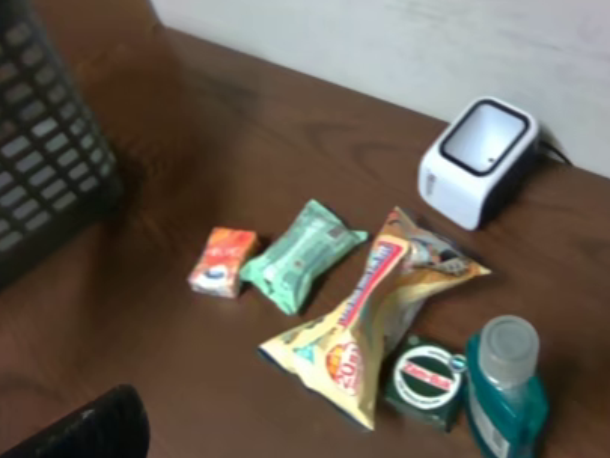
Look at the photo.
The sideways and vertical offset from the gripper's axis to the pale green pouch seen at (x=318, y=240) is 2.6in left and 5.8in down.
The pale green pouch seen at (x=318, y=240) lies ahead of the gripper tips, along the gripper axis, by 15.5in.
